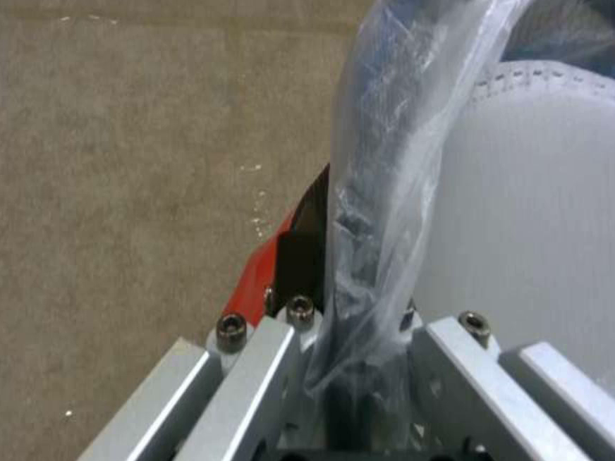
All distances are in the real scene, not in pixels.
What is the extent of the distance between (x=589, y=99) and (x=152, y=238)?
0.536m

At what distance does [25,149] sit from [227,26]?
0.462m

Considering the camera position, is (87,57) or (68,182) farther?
(87,57)

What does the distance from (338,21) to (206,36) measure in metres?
0.348

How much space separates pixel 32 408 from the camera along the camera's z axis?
0.411 m

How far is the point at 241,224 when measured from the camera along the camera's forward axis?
582 millimetres

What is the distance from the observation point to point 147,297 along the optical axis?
1.633ft

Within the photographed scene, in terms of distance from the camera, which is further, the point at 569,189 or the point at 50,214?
the point at 50,214

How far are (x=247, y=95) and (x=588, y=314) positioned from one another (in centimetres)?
66.1

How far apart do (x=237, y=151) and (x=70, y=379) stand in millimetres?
378

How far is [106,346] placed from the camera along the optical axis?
45.8 cm

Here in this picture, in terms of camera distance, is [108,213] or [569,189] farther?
[108,213]

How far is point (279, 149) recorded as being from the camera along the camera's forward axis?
2.206ft

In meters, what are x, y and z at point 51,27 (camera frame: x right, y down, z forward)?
(-0.541, -0.321, 0.703)

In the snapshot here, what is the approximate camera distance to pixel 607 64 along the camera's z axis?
0.156 metres

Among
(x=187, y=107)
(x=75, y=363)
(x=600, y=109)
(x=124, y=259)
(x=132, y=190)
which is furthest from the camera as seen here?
(x=187, y=107)

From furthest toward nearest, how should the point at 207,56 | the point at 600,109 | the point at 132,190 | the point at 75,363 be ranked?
the point at 207,56, the point at 132,190, the point at 75,363, the point at 600,109

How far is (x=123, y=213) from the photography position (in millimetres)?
549

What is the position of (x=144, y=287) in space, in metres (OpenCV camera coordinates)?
(-0.241, 0.063, 0.504)

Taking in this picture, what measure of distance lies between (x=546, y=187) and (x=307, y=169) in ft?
1.672

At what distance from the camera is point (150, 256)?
1.730ft

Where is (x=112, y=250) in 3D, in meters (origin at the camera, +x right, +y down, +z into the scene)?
(-0.298, 0.023, 0.518)

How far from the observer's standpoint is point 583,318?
6.37 inches
